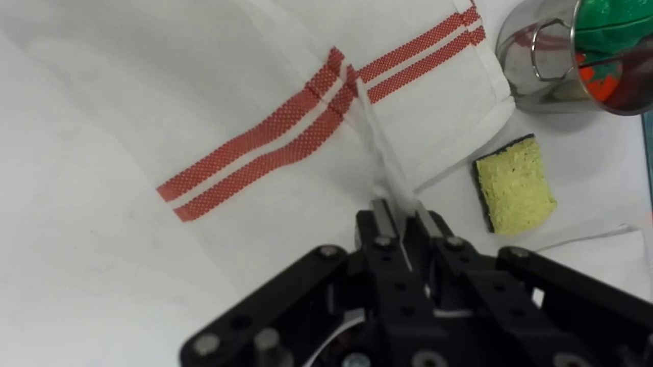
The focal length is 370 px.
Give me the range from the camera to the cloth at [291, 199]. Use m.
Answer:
about 0.26 meters
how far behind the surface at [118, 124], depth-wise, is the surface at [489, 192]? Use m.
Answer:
about 0.06 meters
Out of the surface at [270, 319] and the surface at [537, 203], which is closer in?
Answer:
the surface at [270, 319]
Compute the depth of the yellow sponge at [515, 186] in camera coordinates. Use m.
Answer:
about 0.28 meters
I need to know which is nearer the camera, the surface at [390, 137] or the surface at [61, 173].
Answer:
the surface at [61, 173]
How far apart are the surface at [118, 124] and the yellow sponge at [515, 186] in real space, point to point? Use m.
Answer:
about 0.28 meters
